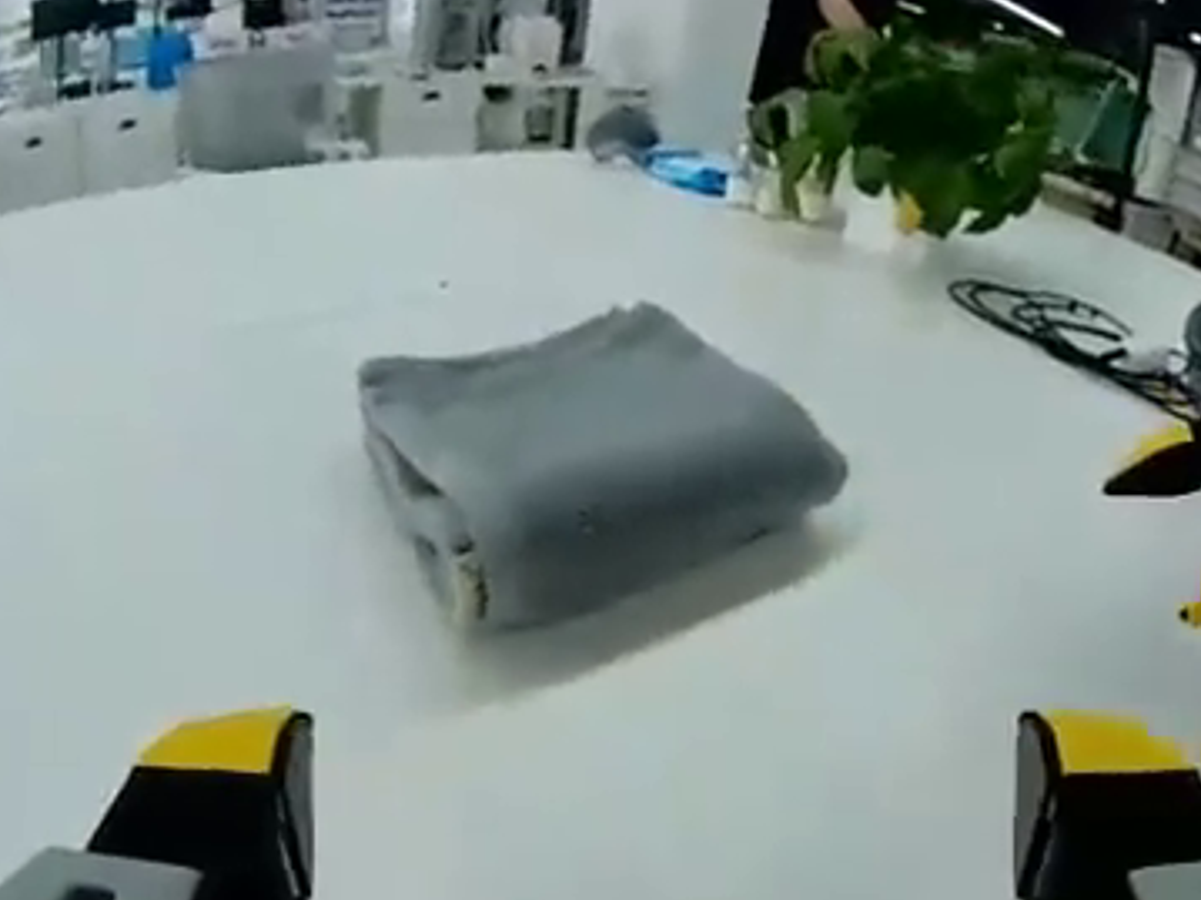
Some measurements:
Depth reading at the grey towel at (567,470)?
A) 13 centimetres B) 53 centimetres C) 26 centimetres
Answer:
C
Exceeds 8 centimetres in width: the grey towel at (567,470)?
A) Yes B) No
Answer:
A
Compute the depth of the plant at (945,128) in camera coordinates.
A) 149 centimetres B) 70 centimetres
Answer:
B
